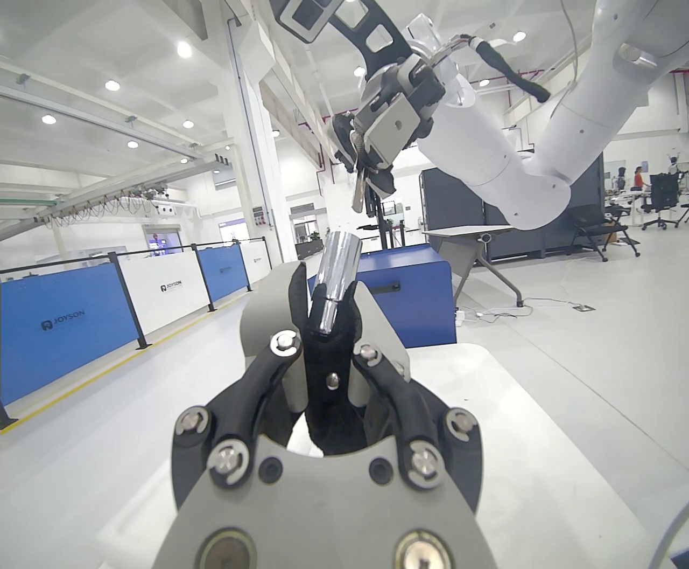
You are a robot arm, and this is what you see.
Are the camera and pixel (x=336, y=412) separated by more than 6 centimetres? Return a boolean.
true
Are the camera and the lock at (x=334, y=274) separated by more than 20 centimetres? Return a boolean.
false
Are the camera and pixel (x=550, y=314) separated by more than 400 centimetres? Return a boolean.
false
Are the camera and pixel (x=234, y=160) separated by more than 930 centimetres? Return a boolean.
false
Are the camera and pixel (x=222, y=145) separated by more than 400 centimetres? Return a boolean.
true
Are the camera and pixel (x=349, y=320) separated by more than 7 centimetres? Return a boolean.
true
